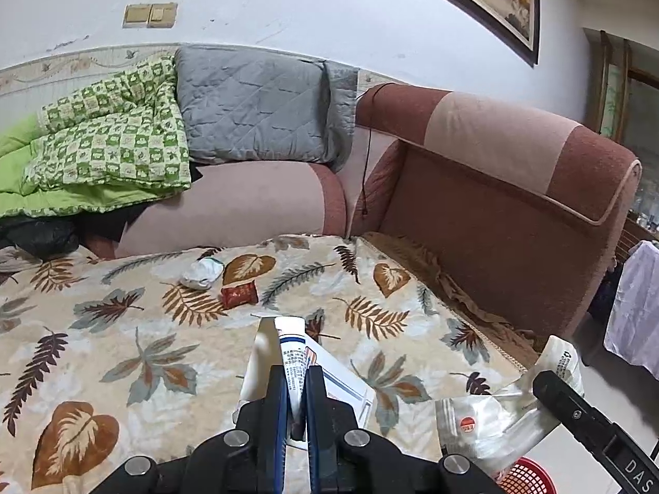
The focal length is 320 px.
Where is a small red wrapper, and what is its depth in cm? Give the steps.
Position in the image: (239, 292)
Edge pixels: (221, 300), (256, 291)
Span in the image = √((256 - 221)² + (300 - 291)²) = 36 px
Physical span ≈ 7.7 cm
Distance = focal length · physical span / span in the image = 320 · 7.7 / 36 = 68.4 cm
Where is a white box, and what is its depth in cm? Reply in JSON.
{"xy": [340, 382], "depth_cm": 14.0}
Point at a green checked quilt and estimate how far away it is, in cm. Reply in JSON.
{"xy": [110, 149], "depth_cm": 64.1}
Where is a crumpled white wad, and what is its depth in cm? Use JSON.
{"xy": [201, 273], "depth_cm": 63.1}
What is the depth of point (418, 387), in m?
0.484
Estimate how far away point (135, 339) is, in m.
0.488
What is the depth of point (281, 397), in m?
0.099
